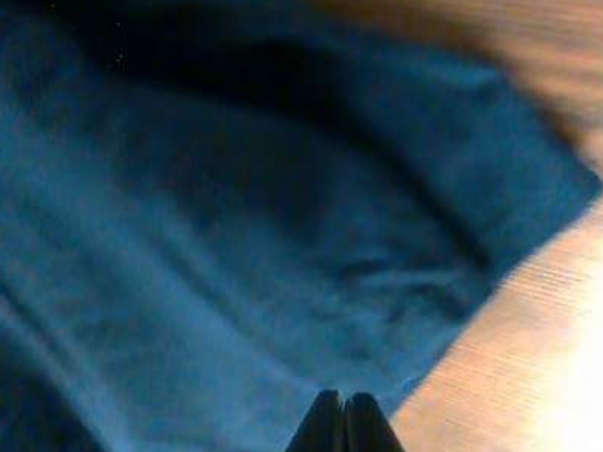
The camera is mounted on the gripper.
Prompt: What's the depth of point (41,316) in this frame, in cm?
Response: Approximately 25.2 cm

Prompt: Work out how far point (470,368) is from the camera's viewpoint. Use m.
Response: Approximately 0.173 m

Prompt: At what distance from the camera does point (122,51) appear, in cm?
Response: Approximately 18.9 cm

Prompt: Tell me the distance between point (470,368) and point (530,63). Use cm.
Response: Approximately 10.4 cm

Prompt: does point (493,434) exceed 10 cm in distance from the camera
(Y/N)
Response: Y

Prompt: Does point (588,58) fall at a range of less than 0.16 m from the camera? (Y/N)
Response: Y

